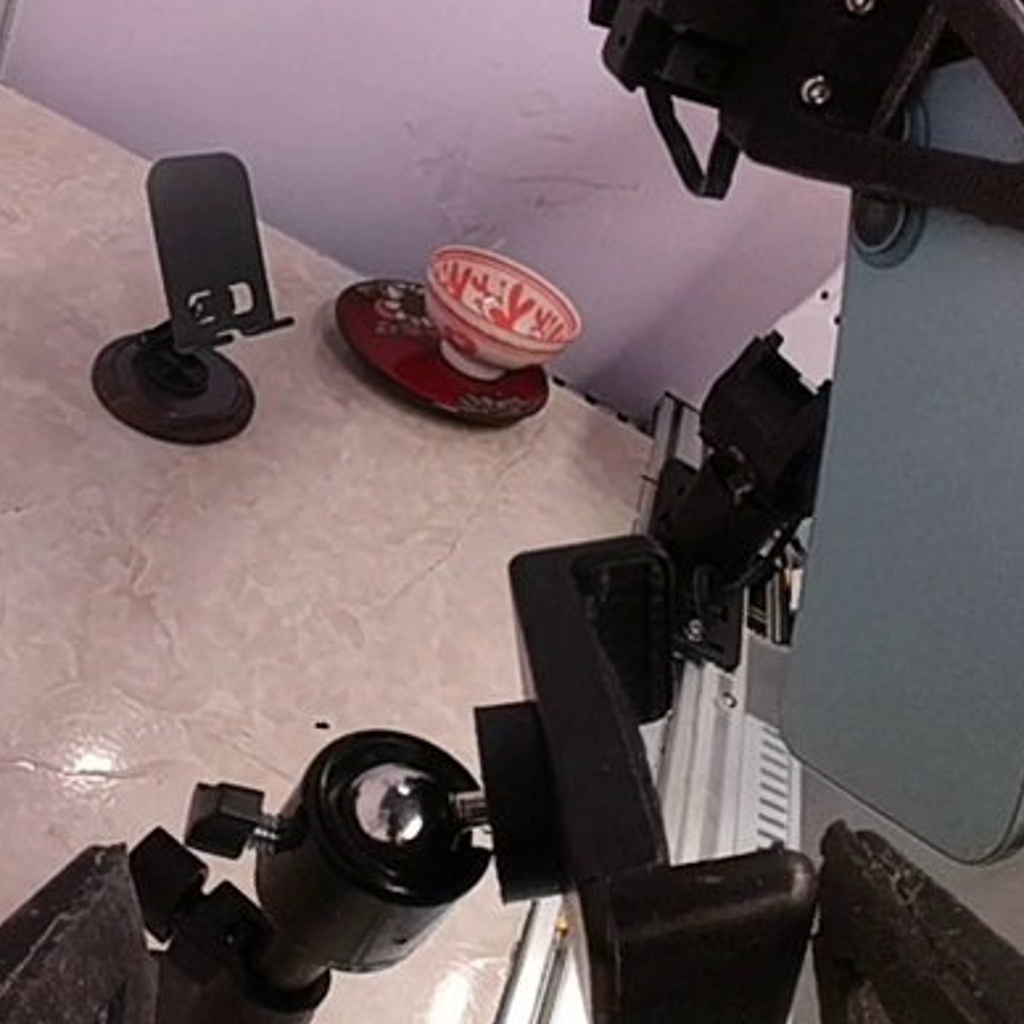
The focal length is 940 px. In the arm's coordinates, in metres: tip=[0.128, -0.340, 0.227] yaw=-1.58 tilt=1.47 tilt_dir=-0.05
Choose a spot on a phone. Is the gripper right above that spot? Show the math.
Phone: pixel (975, 434)
Going straight down, the gripper lands: below the picture
Offset right in the picture ≈ 0.074 m
Offset up in the picture ≈ 0.072 m
Picture right, in the arm's axes = (cos(yaw), sin(yaw)) = (cos(-1.58), sin(-1.58)) = (-0.009, -1.000)
Picture up, in the arm's axes = (-sin(yaw), cos(yaw)) = (1.000, -0.009)
Move = offset right · picture right + offset up · picture up = 0.074 · (-0.009, -1.000) + 0.072 · (1.000, -0.009) = (0.071, -0.075) m
Target = tip + move = (0.128, -0.340) + (0.071, -0.075) = (0.199, -0.415) m
Distance to move = √(0.071² + (-0.075)²) = 0.103 m
Lined up (within 0.02 m)? 0.103 ≥ 0.02, so no
